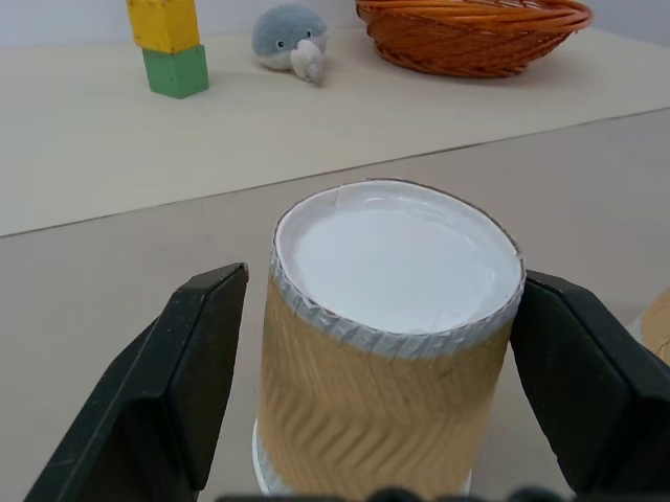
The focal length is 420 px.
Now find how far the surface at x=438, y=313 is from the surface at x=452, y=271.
approximately 0.5 inches
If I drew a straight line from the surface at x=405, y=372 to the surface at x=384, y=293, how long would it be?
approximately 0.6 inches
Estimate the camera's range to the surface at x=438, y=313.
approximately 2.9 inches
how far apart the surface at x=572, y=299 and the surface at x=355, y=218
approximately 1.9 inches
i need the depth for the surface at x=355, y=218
approximately 3.9 inches
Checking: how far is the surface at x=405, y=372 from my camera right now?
approximately 2.9 inches
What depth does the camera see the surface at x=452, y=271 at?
approximately 3.3 inches
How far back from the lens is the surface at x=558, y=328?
approximately 3.0 inches
